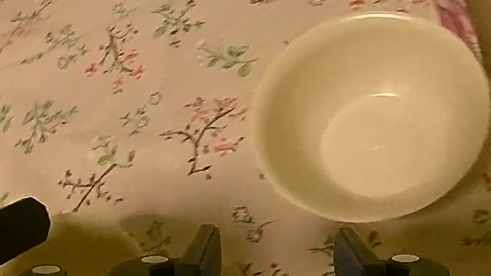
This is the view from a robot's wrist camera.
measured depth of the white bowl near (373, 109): 27.2 cm
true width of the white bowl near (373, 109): 11.3 cm
